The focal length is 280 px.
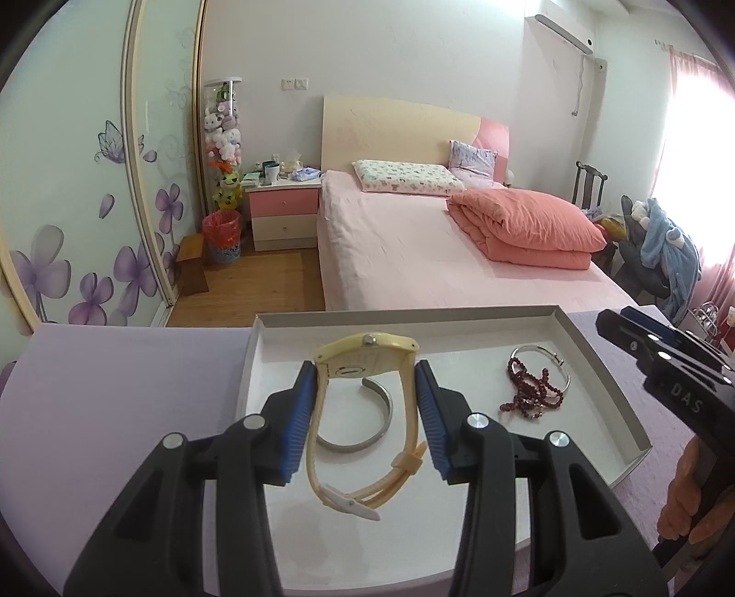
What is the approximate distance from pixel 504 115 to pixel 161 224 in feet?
8.33

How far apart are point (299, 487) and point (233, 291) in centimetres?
146.1

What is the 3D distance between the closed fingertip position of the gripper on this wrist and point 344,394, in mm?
90

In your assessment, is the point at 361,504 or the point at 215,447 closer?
the point at 215,447

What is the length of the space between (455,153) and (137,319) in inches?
85.84

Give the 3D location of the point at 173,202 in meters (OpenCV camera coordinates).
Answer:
(-1.092, -0.553, 1.256)

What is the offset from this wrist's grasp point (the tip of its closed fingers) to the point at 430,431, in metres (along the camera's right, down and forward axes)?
(0.021, 0.008, -0.048)

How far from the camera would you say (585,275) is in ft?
3.53

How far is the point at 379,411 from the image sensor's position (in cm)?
20.0

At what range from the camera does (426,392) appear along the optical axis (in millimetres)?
93

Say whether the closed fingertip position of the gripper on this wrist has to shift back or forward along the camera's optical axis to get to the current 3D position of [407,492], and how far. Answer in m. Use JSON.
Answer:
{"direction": "forward", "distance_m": 0.021}

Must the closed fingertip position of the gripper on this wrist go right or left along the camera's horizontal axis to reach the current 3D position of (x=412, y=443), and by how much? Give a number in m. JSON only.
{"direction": "right", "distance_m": 0.021}

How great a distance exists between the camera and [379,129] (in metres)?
1.67

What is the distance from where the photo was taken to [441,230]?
1223 mm

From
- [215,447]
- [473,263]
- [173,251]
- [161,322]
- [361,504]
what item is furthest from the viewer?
[173,251]

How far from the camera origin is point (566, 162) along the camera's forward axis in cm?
206.3

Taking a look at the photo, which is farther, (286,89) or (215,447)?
(286,89)

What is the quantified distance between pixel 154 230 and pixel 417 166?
1637 mm

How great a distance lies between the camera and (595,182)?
5.877 feet

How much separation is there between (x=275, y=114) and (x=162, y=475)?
203.6 centimetres

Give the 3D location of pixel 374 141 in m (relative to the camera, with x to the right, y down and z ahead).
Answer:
(0.057, -1.078, 1.711)

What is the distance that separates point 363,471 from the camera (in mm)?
162

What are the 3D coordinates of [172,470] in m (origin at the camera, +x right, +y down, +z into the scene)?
(-0.048, 0.042, 0.048)

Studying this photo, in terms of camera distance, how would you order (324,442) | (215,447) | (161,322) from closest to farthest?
(215,447), (324,442), (161,322)

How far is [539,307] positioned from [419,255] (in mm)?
768

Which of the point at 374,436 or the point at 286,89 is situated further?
the point at 286,89

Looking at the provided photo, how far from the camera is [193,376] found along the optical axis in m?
0.20
